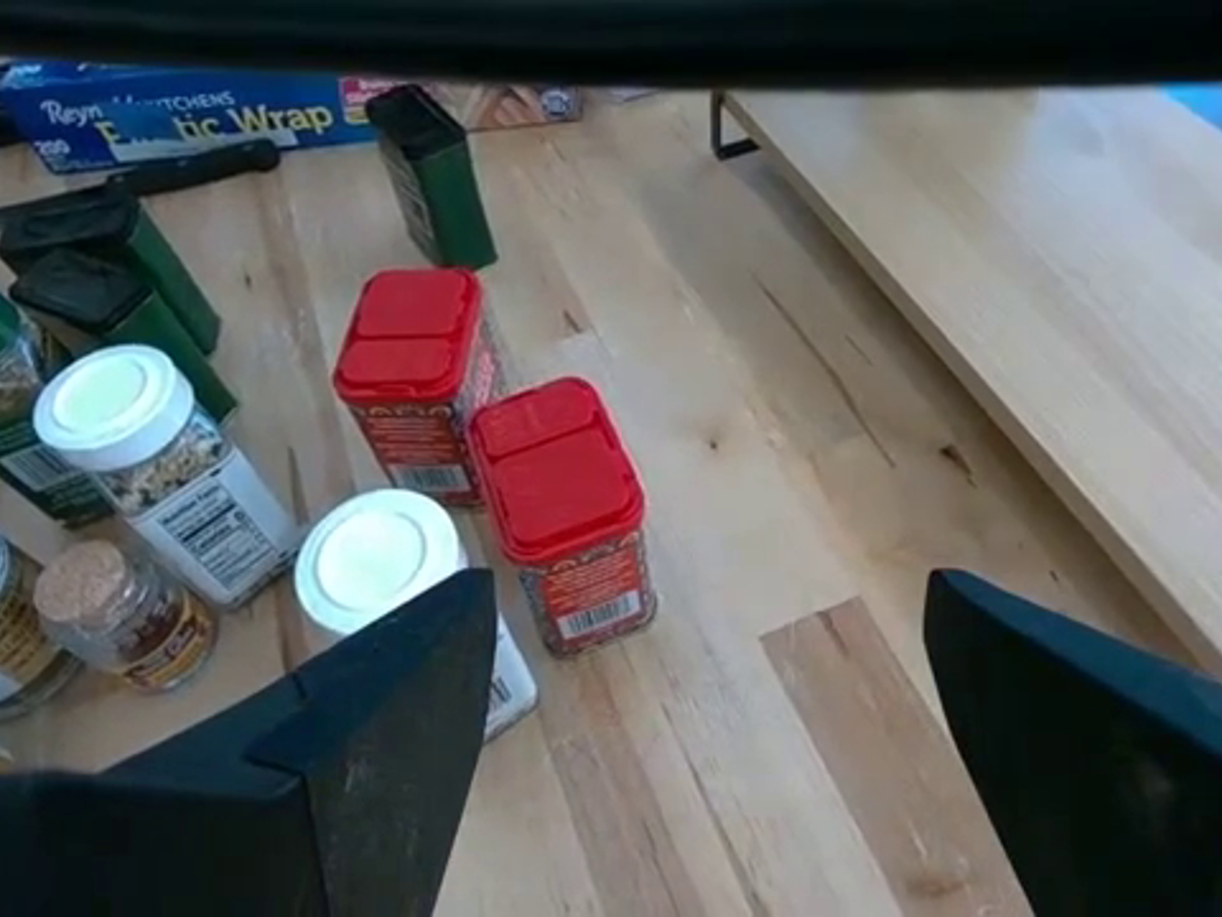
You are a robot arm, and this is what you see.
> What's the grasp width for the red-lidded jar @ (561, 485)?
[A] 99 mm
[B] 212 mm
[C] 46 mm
C
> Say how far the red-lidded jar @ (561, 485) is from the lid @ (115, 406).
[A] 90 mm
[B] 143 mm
B
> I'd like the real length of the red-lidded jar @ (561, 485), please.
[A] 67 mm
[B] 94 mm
B
